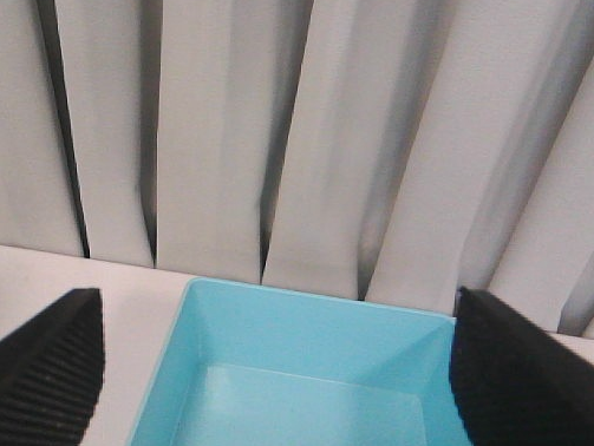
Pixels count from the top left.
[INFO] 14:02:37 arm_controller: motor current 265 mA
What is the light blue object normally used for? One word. Storage
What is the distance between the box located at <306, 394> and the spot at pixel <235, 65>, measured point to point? about 12.2 in
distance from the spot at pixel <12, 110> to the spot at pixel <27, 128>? about 0.9 in
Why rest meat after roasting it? Resting lets the juices settle back into the meat, so less runs out when it's carved.
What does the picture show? An empty light blue box sits on a white surface in front of a pale, pleated curtain, with two dark gripper fingers at the lower edges.
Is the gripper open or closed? It's open.
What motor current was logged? The logged motor current was 265 mA.
